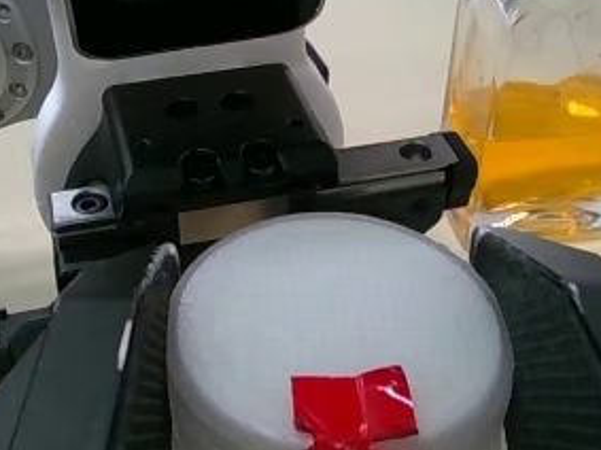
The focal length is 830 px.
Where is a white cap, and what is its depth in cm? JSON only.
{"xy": [340, 361], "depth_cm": 8.3}
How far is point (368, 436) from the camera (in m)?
0.075
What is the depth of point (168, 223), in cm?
13.1
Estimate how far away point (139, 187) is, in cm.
12.8
